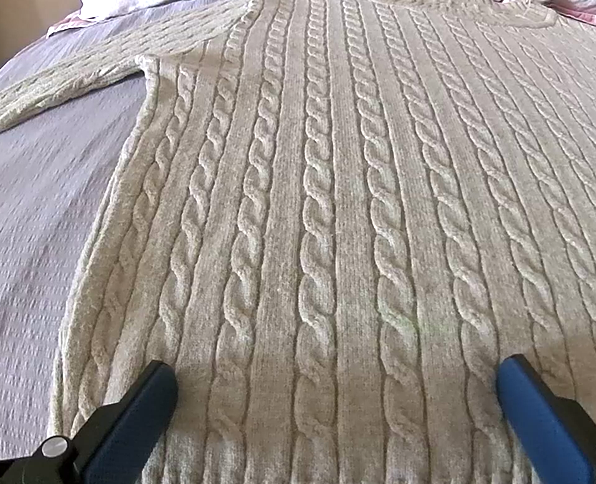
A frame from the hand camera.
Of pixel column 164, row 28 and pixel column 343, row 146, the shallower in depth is pixel column 343, row 146.
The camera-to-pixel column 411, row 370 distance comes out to 10 cm.
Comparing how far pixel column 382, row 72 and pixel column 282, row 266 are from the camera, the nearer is pixel column 282, row 266.
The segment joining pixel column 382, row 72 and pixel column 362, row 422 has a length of 18 cm.
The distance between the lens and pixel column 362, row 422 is 10 cm.
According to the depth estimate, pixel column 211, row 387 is 11 cm from the camera.
